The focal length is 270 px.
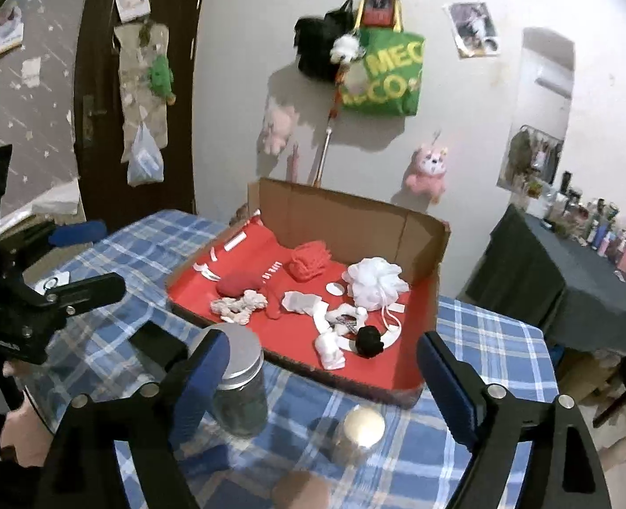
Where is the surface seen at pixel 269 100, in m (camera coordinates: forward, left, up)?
(1.261, 0.234, 0.806)

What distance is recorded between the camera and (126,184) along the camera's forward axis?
1.19 metres

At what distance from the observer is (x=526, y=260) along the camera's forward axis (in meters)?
0.75

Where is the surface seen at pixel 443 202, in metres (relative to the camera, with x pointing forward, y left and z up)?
(1.174, -0.615, 0.247)

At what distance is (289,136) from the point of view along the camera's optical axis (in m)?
1.28

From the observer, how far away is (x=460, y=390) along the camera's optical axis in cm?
7.0

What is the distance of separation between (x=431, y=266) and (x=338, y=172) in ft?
3.18

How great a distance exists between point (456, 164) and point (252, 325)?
1.13 m

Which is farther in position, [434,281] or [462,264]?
[462,264]

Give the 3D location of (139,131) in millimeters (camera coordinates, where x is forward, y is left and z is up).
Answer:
(1074, 877, 619)

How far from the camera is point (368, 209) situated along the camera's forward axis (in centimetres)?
45.6

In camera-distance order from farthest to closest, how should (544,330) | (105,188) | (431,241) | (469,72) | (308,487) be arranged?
(105,188), (469,72), (544,330), (431,241), (308,487)

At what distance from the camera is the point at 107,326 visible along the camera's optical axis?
1.065 feet

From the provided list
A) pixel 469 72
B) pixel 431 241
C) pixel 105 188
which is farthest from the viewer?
pixel 105 188

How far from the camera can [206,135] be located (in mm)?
1511

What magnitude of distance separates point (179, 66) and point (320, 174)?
1115 mm

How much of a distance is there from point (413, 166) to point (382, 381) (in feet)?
3.56

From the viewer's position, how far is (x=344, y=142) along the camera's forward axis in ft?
4.04

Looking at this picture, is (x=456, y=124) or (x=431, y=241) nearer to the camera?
(x=431, y=241)

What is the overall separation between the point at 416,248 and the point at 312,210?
0.20 meters

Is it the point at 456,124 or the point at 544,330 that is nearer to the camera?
the point at 544,330

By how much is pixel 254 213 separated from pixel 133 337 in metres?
0.33

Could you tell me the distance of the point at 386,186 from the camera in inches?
49.26
